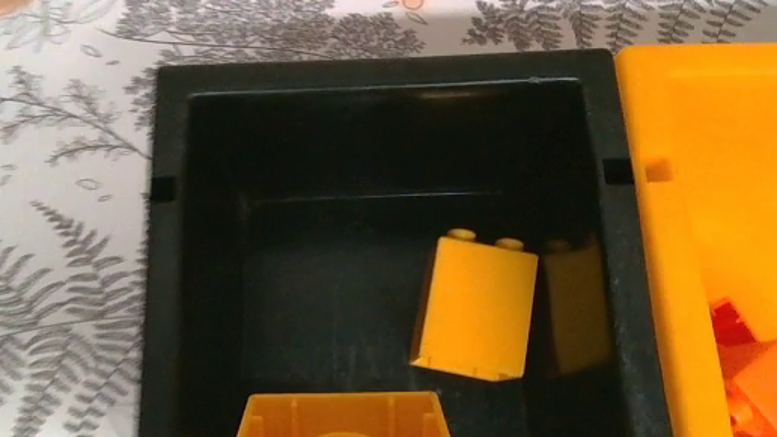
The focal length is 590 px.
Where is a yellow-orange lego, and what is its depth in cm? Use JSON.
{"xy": [475, 311], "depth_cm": 17.7}
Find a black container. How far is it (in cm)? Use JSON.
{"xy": [307, 187], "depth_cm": 21.3}
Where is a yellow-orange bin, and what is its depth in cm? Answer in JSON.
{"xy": [716, 115], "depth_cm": 16.2}
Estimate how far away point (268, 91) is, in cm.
15.0
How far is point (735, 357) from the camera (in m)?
0.157
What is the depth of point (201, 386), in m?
0.154
